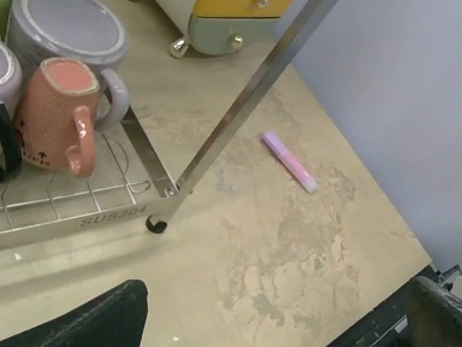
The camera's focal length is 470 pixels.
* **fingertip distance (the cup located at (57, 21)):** 0.406 m
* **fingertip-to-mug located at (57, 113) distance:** 0.333 m
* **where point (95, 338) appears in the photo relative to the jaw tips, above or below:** below
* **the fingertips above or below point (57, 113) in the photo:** below
